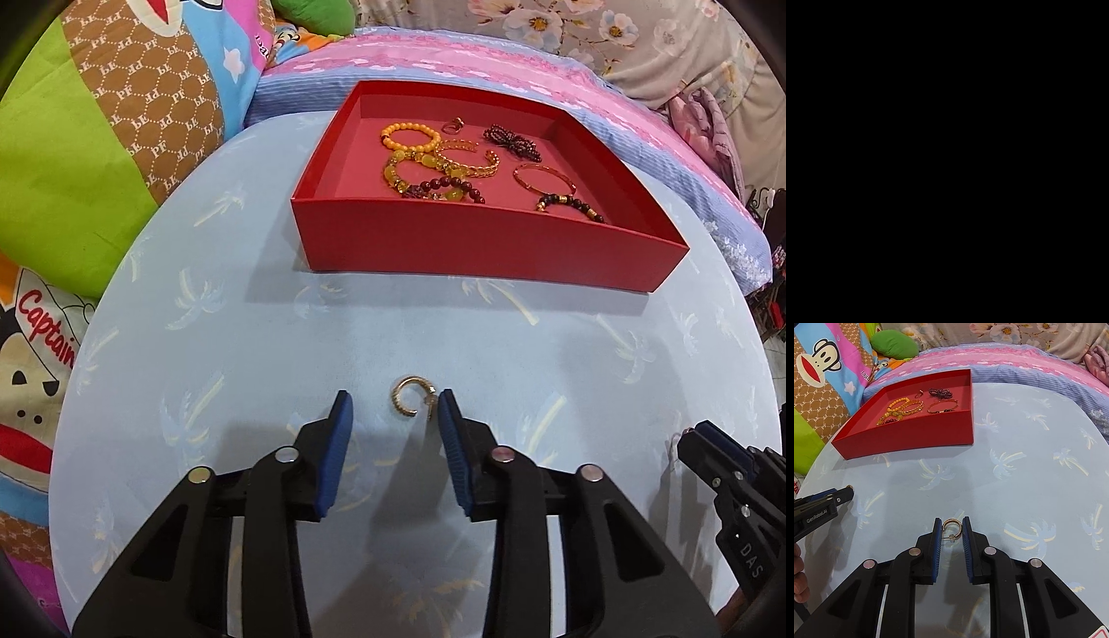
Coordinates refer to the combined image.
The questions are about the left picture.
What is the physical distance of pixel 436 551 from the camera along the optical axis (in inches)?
3.65

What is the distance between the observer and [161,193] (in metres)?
0.206

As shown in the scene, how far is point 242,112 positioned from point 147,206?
0.207 meters

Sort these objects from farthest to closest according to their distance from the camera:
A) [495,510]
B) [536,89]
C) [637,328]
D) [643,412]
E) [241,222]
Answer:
[536,89] → [241,222] → [637,328] → [643,412] → [495,510]

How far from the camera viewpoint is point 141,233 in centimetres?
18.3

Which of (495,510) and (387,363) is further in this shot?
(387,363)

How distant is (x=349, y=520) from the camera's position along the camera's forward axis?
99 millimetres

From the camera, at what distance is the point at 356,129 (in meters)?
0.262

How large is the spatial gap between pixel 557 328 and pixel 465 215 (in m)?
0.080

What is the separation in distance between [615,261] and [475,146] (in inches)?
6.71

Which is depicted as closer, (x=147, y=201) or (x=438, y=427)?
(x=438, y=427)

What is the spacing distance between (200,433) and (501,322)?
0.515 feet

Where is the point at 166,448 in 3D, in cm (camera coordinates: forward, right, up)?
(10.5, -10.9, -6.3)

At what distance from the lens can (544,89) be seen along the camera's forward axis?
0.355 metres

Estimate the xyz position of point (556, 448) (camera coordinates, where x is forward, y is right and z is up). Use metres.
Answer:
(0.114, 0.074, -0.059)

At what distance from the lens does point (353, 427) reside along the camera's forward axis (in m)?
0.120

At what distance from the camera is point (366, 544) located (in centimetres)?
9.4
